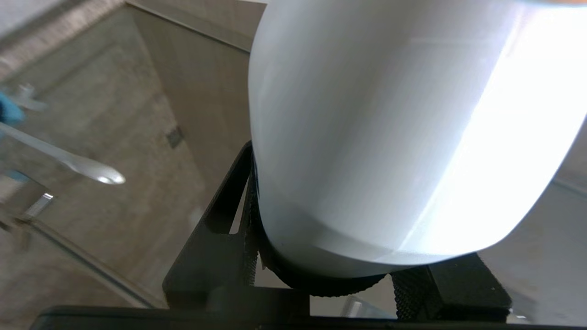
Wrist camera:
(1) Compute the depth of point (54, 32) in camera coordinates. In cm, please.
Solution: 67.2
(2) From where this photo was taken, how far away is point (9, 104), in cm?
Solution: 59.6
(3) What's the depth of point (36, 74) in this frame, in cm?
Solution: 66.4
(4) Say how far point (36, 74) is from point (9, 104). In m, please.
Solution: 0.109
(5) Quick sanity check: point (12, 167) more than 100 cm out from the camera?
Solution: No.
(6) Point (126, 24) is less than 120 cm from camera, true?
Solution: Yes.
